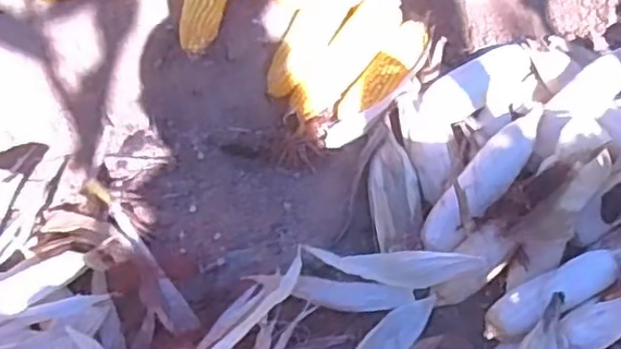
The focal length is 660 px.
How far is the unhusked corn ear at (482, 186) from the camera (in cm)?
77.9
